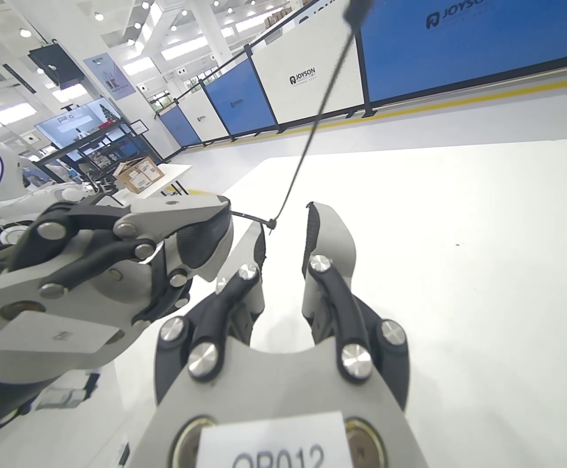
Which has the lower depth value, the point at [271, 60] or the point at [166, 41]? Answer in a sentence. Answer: Looking at the point at [271, 60] and the point at [166, 41], the camera sits closer to the point at [271, 60].
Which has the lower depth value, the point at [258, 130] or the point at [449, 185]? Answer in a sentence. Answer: Looking at the point at [258, 130] and the point at [449, 185], the camera sits closer to the point at [449, 185].
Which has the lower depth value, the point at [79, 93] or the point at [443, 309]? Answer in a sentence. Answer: Looking at the point at [79, 93] and the point at [443, 309], the camera sits closer to the point at [443, 309].
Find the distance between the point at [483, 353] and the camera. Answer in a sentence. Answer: The point at [483, 353] is at a depth of 0.16m.
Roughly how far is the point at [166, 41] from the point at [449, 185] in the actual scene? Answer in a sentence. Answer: From the point at [166, 41] to the point at [449, 185] it is 6.16m.
